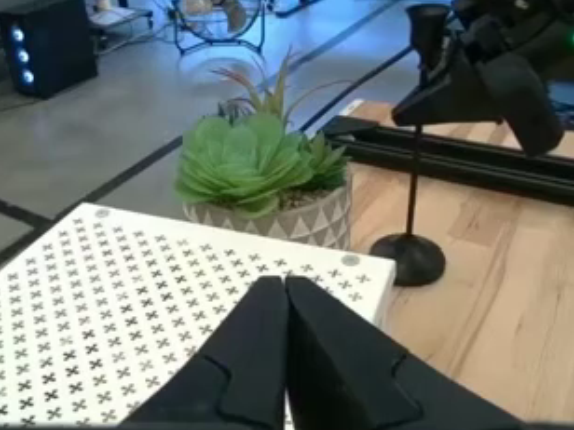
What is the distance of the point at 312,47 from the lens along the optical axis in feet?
12.261

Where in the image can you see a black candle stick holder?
[409,259]

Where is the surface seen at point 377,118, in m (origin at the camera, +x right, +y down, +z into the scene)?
(0.125, -0.138, 0.872)

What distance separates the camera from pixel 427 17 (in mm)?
470

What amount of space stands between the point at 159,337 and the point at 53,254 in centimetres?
11.0

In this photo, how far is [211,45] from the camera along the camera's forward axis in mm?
3993

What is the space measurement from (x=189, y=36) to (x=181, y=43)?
135 mm

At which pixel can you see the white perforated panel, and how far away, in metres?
(58, 335), 0.308 metres

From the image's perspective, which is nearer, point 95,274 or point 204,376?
point 204,376

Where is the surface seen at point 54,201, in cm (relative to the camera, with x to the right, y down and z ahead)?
(-94.7, -5.3, 237.6)

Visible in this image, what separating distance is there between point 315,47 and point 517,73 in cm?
342.9

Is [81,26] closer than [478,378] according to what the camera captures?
No

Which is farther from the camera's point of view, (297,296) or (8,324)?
(8,324)

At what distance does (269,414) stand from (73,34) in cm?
368.9

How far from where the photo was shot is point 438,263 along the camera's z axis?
0.561 m

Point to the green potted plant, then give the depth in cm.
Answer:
(261, 172), 42.6 cm

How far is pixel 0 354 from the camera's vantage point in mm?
297

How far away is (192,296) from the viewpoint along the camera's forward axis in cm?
33.2

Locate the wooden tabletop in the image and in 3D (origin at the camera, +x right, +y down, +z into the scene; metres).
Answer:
(565, 300), at (0.233, 0.072, 0.532)

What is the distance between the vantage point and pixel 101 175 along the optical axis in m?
2.548

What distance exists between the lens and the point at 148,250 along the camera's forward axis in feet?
1.217
